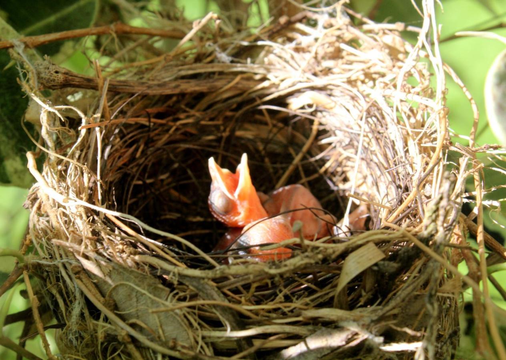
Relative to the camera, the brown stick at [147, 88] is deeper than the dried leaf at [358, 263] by 2 in.
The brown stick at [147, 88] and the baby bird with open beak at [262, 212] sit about 2 in from each other.
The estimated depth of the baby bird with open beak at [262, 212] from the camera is 7 in.
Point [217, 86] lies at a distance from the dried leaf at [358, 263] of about 3 in.
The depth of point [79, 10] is 8 in.
